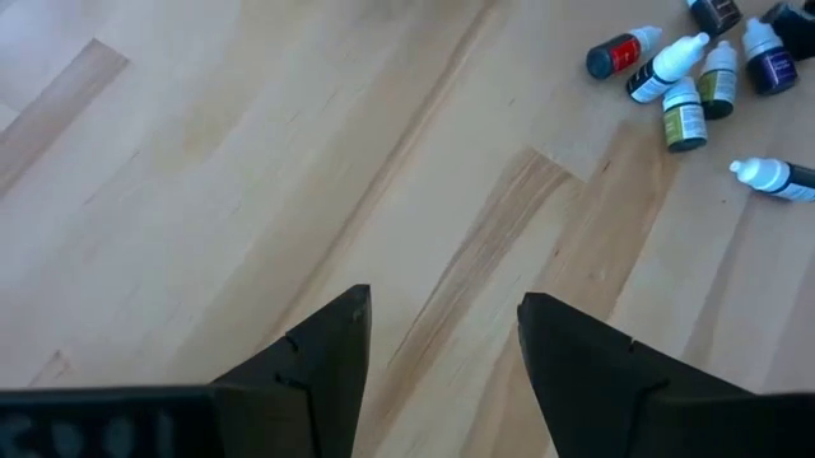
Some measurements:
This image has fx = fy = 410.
[INFO] left or right the food coloring bottle seen at (771, 65): right
[INFO] the food coloring bottle seen at (771, 65) distance along gripper axis: 17 cm
